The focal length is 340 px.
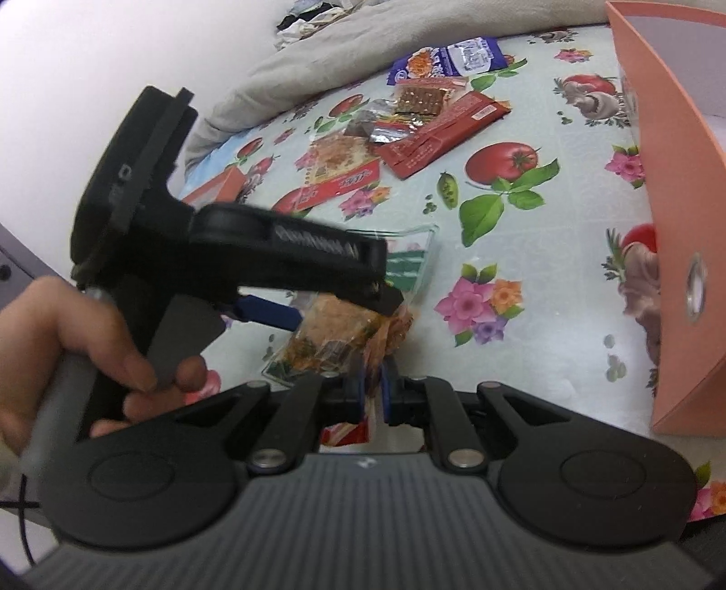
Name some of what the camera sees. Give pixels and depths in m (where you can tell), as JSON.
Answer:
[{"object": "blue packet", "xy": [449, 61], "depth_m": 0.409}, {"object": "grey duvet", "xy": [345, 50], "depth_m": 0.544}, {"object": "orange box", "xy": [667, 191]}, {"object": "thin orange-red snack packet", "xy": [386, 336]}]

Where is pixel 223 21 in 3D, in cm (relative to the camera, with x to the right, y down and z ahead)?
(-75.9, -135.5, 124.8)

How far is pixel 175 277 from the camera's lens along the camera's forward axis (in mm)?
134

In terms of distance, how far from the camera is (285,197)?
422mm

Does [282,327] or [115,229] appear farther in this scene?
[282,327]

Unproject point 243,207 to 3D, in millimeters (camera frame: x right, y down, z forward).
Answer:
(-50, -29, 125)

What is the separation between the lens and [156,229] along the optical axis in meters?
0.111

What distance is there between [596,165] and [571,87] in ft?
0.490

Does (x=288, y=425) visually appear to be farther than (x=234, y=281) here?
No

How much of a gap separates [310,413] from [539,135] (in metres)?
0.309

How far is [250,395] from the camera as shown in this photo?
0.267ft

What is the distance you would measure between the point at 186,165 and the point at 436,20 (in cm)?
81.8

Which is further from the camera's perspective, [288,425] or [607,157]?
[607,157]

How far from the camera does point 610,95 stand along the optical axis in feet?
0.819

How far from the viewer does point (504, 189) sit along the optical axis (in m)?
0.249

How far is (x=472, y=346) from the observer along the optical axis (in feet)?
0.622

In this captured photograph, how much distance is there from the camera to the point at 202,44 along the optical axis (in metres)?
1.173

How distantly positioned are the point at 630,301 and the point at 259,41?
203.5 cm
